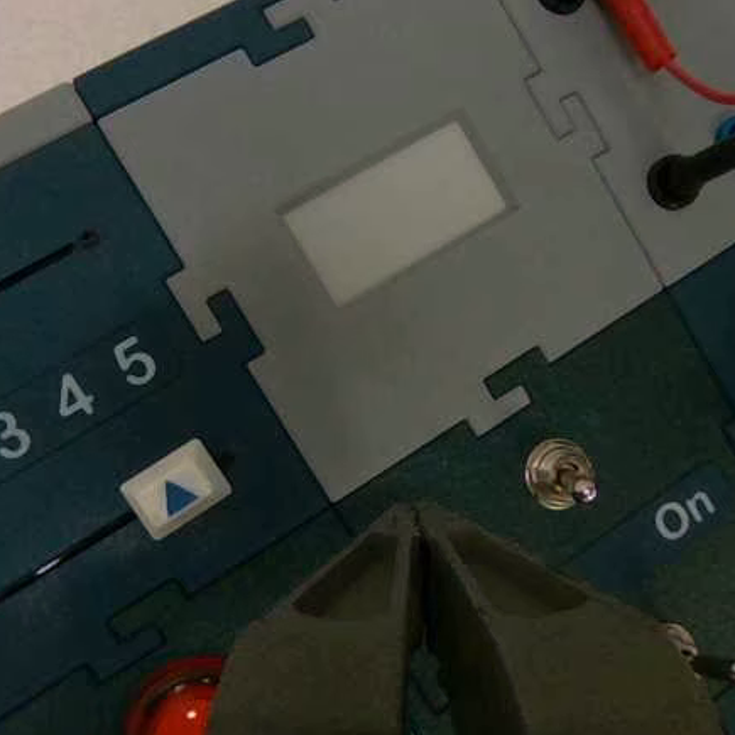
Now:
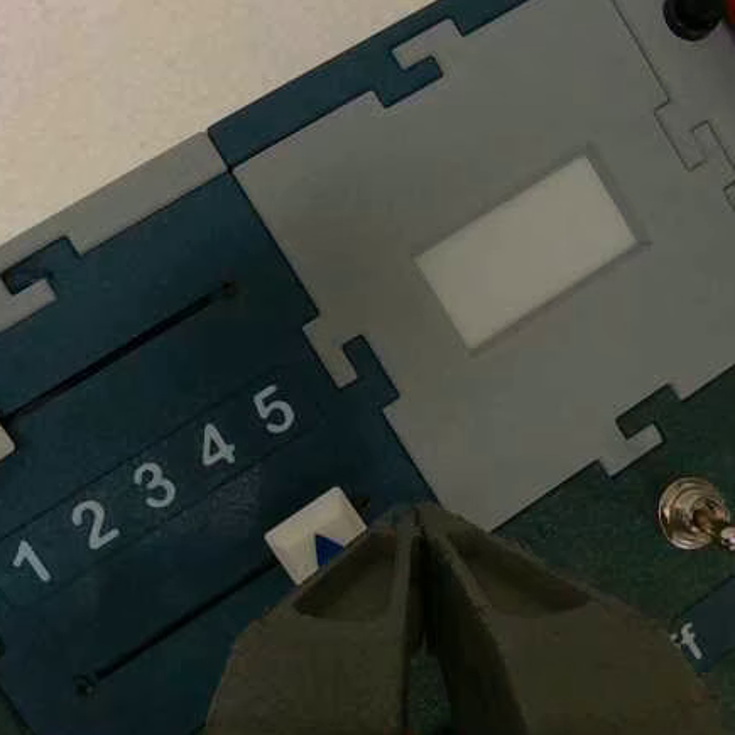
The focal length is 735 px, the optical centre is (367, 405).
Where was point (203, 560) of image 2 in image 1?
[57, 512]
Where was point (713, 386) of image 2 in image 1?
[581, 349]
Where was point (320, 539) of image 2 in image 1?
[171, 487]
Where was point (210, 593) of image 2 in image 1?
[64, 547]
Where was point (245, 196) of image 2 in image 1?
[110, 147]
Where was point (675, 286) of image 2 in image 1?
[543, 251]
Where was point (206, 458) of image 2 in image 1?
[64, 409]
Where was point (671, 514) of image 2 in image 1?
[537, 474]
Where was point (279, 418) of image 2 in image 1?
[140, 370]
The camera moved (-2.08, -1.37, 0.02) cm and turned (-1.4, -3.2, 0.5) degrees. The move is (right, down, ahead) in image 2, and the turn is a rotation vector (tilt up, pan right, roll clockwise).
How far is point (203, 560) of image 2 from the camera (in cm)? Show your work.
Match in image 1: (57, 512)
Lens distortion: small
With the camera's turn undone = (57, 512) rotated by (1.4, 3.2, -0.5) degrees = (106, 494)
Disparity in x = 106 - 203 = -97 px
Pixels from centre = 106 - 367 = -261 px
Depth = (focal length × move right - pixels from centre × move ahead) / disparity = (735 × (-2.08) - (-261) × 0.02) / (-97) = (-1528.8 - (-5.22)) / (-97) = -1523.58 / (-97) = 15.7 cm
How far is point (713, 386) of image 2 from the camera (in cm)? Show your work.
Match in image 1: (581, 349)
Lens distortion: small
With the camera's turn undone = (581, 349) rotated by (1.4, 3.2, -0.5) degrees = (626, 328)
Disparity in x = 626 - 713 = -87 px
Pixels from centre = 626 - 367 = 259 px
Depth = (focal length × move right - pixels from centre × move ahead) / disparity = (735 × (-2.08) - 259 × 0.02) / (-87) = (-1528.8 - 5.18) / (-87) = -1533.98 / (-87) = 17.6 cm
